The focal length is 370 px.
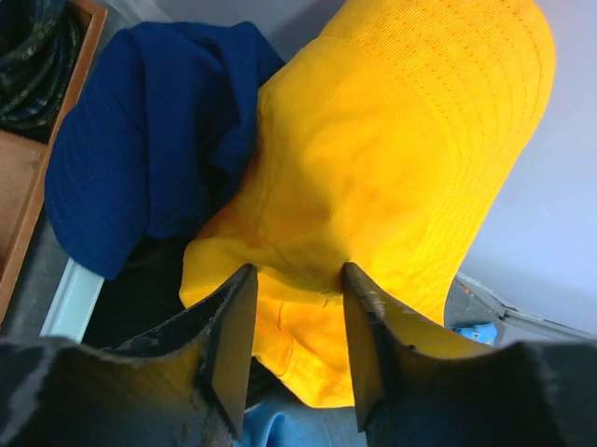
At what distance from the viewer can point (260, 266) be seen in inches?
5.68

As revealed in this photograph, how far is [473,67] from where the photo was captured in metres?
0.135

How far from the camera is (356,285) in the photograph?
115 millimetres

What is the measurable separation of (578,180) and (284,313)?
0.671 feet

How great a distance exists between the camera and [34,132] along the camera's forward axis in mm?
199

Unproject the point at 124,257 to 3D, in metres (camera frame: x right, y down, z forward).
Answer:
(-0.072, 0.014, 0.145)

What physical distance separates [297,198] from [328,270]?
0.099 feet

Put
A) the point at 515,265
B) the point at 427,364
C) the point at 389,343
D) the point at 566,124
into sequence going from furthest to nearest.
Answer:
the point at 515,265
the point at 566,124
the point at 389,343
the point at 427,364

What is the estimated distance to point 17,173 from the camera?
22.7 centimetres

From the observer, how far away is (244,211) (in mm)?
149

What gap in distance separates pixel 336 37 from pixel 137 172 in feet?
0.287

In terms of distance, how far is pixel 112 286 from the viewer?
16.7cm

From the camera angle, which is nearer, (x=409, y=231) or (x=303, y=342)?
(x=409, y=231)

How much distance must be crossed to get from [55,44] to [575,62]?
24.7 centimetres

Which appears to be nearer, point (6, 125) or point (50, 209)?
point (50, 209)

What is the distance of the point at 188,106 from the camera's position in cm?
12.8

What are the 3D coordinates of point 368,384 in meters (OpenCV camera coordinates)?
(0.016, 0.040, 0.090)

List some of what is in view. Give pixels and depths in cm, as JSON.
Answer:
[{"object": "orange compartment tray", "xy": [19, 187], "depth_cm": 22.9}, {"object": "dark navy blue hat", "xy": [149, 141], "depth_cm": 12.9}, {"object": "yellow-orange hat", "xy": [392, 168], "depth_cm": 13.5}]
